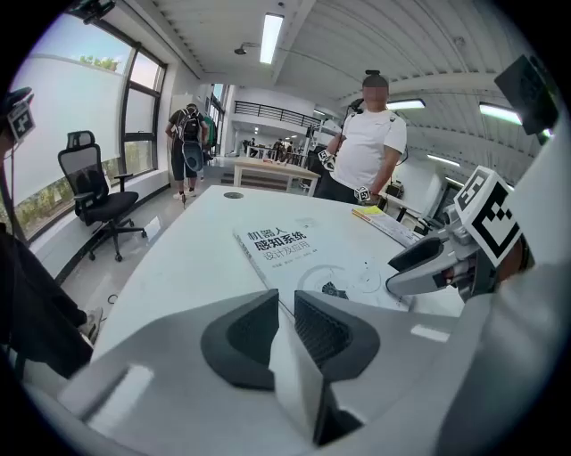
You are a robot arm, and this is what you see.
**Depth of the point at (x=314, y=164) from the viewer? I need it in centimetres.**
236.6 centimetres

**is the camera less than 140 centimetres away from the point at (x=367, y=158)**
yes

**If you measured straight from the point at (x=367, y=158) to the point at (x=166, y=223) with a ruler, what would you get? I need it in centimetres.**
212.7 centimetres

